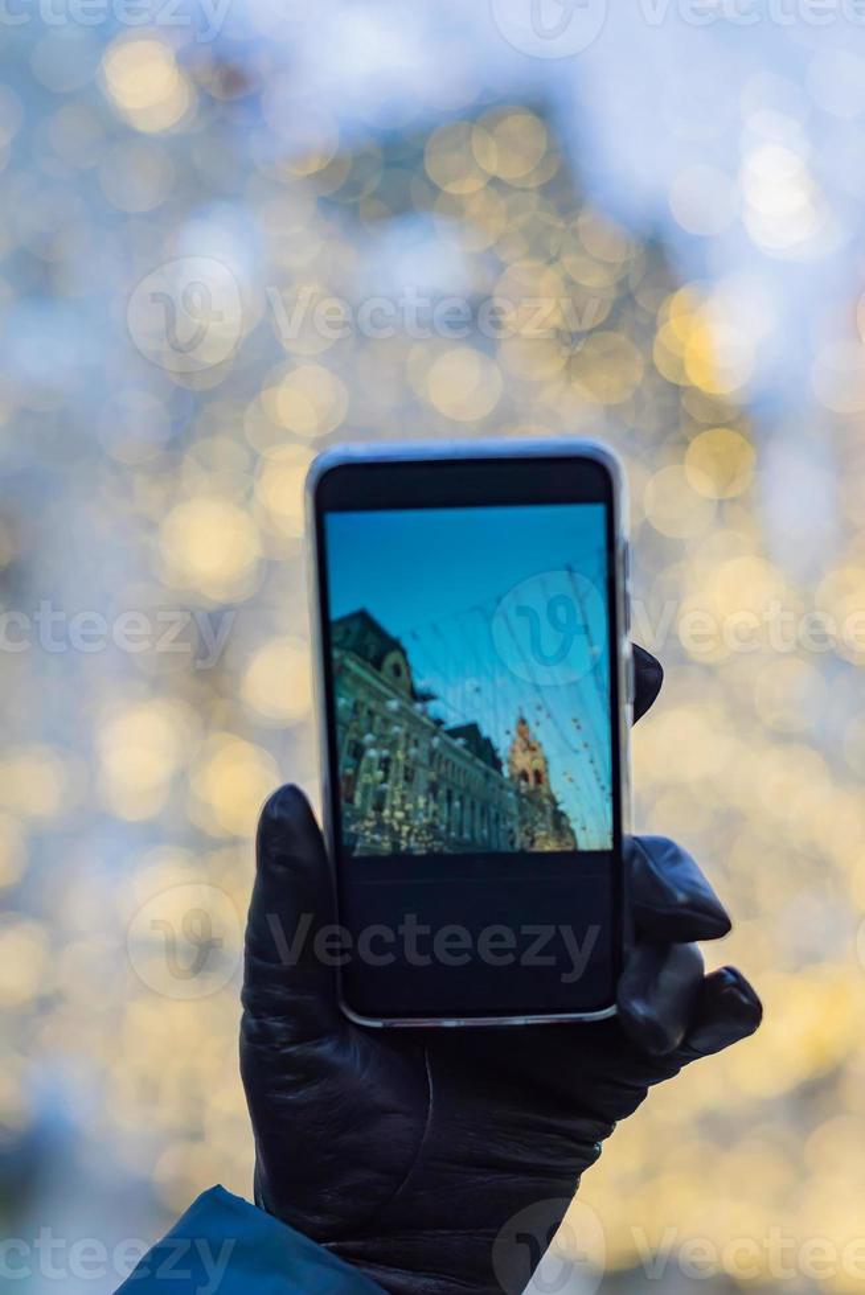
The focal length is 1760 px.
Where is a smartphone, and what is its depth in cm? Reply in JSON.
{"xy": [474, 726], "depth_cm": 45.6}
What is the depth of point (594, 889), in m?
0.459
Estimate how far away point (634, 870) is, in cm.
46.4
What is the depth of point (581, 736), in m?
0.455
